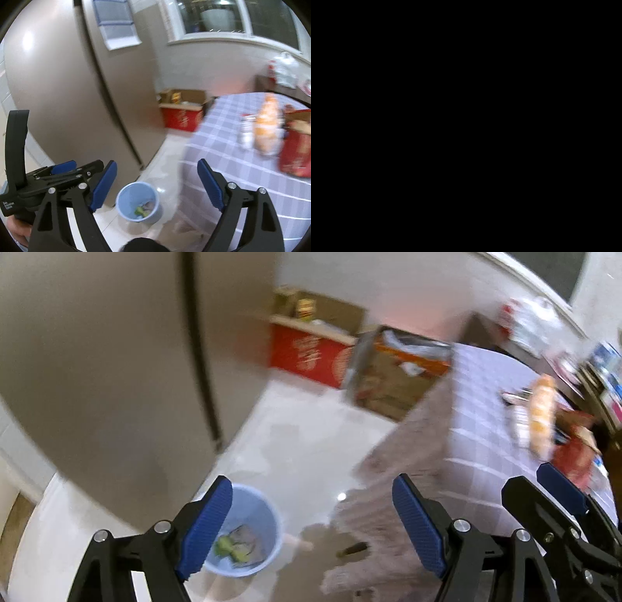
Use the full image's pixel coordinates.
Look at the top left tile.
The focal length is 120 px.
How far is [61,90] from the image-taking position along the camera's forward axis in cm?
37.2

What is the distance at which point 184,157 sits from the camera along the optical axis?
0.202 metres

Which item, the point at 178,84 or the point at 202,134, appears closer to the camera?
the point at 202,134

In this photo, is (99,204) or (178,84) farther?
(178,84)

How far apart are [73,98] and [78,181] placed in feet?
1.621

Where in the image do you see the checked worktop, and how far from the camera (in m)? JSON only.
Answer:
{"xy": [223, 139], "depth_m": 0.198}

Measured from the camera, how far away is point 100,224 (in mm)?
639

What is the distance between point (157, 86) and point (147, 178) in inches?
41.60

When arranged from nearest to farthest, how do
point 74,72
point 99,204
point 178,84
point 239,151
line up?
point 99,204 < point 239,151 < point 74,72 < point 178,84

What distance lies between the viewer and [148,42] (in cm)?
106.3

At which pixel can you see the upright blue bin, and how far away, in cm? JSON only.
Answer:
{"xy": [124, 198], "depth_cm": 63.3}

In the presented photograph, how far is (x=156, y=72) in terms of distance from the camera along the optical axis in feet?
4.207

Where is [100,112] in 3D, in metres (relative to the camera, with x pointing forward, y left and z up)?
(0.581, 0.295, 0.095)

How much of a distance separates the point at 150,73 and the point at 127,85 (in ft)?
0.934

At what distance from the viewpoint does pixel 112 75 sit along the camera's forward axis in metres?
0.586

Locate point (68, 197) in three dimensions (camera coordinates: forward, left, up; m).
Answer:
(0.056, 0.061, -0.046)

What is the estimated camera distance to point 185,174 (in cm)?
18.6

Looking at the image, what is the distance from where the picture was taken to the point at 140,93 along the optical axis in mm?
816

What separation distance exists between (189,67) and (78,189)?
1249 mm
